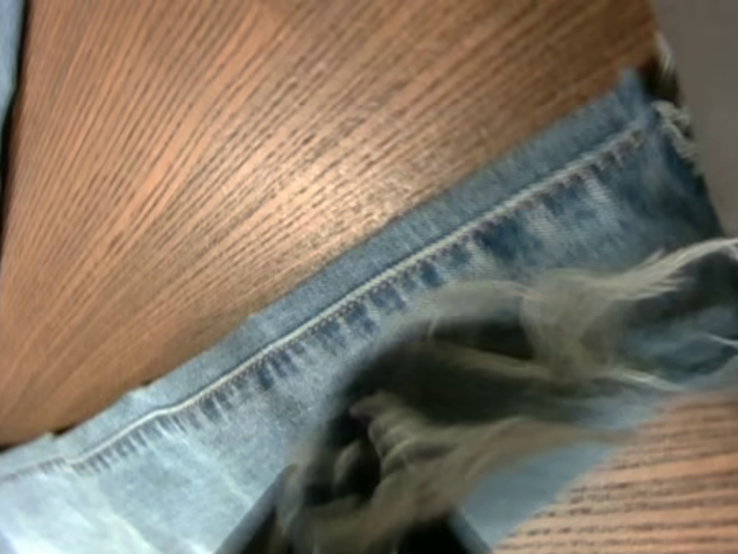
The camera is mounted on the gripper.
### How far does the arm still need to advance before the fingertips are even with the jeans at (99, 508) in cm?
16.7

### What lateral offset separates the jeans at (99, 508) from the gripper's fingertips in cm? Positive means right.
-15.7

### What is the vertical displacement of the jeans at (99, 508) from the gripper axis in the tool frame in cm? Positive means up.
-18.3

